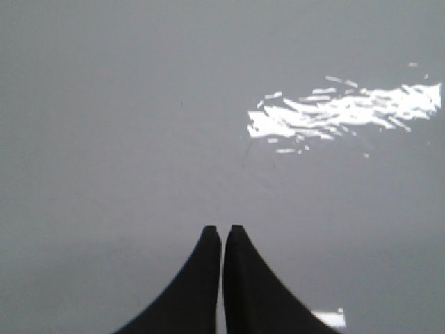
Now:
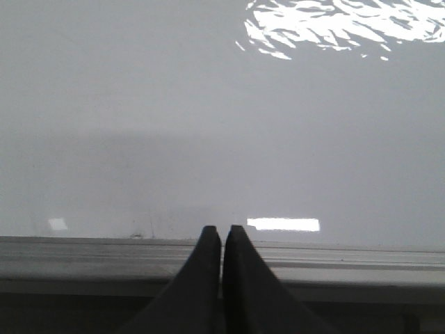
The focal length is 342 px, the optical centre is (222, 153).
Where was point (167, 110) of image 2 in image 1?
[172, 254]
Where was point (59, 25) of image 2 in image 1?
[77, 190]
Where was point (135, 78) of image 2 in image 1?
[142, 228]
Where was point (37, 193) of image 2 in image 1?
out of view
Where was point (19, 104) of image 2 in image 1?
[43, 264]
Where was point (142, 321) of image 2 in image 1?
on the gripper
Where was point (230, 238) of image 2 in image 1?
on the gripper
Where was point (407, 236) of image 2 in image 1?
out of view
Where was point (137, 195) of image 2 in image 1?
out of view
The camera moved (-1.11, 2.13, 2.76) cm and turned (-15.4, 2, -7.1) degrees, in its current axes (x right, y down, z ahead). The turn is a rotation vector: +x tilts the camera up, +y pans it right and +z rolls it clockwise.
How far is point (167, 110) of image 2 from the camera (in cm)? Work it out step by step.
Match in image 1: (172, 254)
Lens distortion: small
Corrected for the turn = (172, 254) rotated by (15.4, -2, 7.1) degrees = (156, 152)
Shift in y = 152 − 110 = 42 px
Pixels from centre = 152 − 153 = -1 px
Depth = (focal length × move down − pixels from centre × move ahead) ÷ shift = (342 × 2.13 − (-1) × 2.76) ÷ 42 = (728.46 − (-2.76)) ÷ 42 = 731.22 ÷ 42 = 17.4 cm
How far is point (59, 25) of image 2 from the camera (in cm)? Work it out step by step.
Match in image 1: (77, 190)
Lens distortion: small
Corrected for the turn = (77, 190) rotated by (15.4, -2, 7.1) degrees = (63, 78)
Shift in y = 78 − 25 = 53 px
Pixels from centre = 78 − 153 = -75 px
Depth = (focal length × move down − pixels from centre × move ahead) ÷ shift = (342 × 2.13 − (-75) × 2.76) ÷ 53 = (728.46 − (-207)) ÷ 53 = 935.46 ÷ 53 = 17.7 cm
